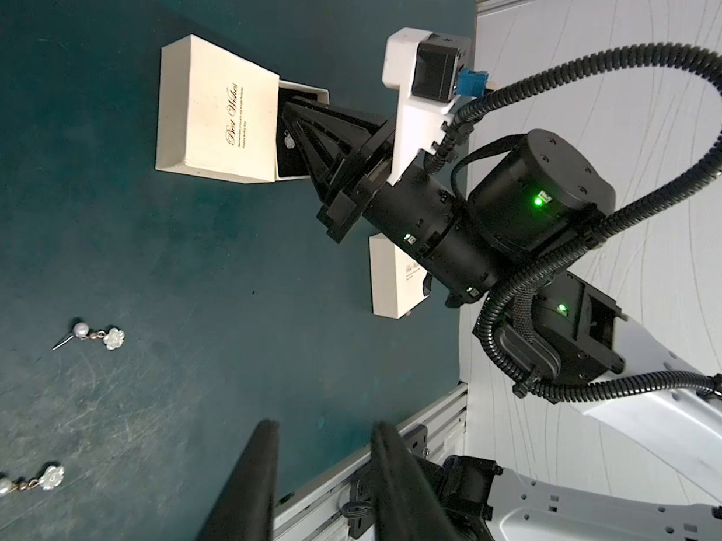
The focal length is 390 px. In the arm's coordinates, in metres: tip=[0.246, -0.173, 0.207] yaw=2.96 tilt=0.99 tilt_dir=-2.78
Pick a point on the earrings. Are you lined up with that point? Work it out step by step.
Earrings: at (83, 331)
Going straight down, the gripper lands at: (43, 319)
Gap right in the picture ≈ 0.019 m
Gap up in the picture ≈ -0.011 m
Picture right, in the arm's axes = (cos(yaw), sin(yaw)) = (cos(2.96), sin(2.96)) = (-0.984, 0.181)
Picture up, in the arm's axes = (-sin(yaw), cos(yaw)) = (-0.181, -0.984)
Move = gap right × picture right + gap up × picture up = 0.019 × (-0.984, 0.181) + (-0.011) × (-0.181, -0.984) = (-0.017, 0.014) m
Goal = tip + move = (0.246, -0.173) + (-0.017, 0.014) = (0.229, -0.159) m
Length of the move = √((-0.017)² + 0.014²) = 0.022 m
Lined up (within 0.02 m)? 0.022 ≥ 0.02, so no
